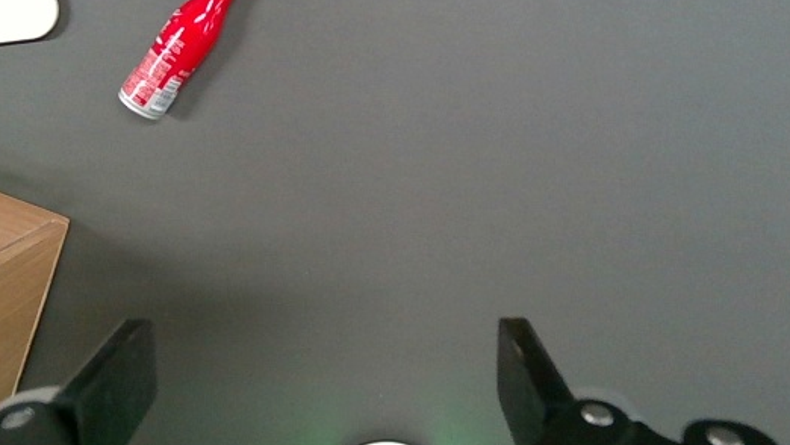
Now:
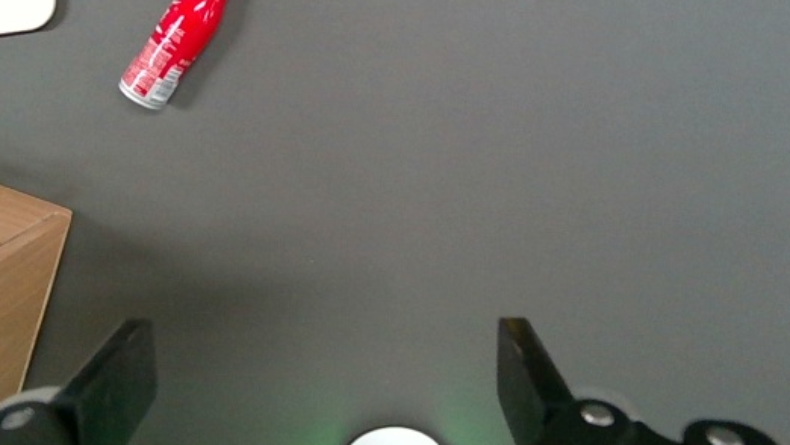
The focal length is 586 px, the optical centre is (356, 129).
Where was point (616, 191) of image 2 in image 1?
[610, 207]
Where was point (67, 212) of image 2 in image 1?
[64, 220]
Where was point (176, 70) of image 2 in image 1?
[175, 81]
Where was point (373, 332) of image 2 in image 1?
[366, 345]
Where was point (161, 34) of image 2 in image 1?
[161, 45]
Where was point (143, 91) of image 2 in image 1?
[142, 101]
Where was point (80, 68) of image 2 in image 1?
[81, 78]
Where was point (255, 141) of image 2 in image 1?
[252, 152]
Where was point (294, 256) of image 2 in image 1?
[289, 267]
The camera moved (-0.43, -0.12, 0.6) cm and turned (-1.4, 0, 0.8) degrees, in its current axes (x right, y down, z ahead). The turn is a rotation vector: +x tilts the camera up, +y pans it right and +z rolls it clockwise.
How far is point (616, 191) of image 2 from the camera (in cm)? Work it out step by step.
Match in image 1: (610, 207)
Lens distortion: small
Without the rotation = (610, 207) rotated by (1.4, 0, -0.8) degrees = (610, 189)
Disparity in x = 610 - 616 = -6 px, too small to triangulate
Depth by eye: about 68.0 cm
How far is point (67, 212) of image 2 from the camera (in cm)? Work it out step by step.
Match in image 1: (64, 220)
Lens distortion: small
Without the rotation = (64, 220) rotated by (1.4, 0, -0.8) degrees = (66, 209)
Disparity in y = 209 - 212 = -3 px, too small to triangulate
Depth by eye: about 67.6 cm
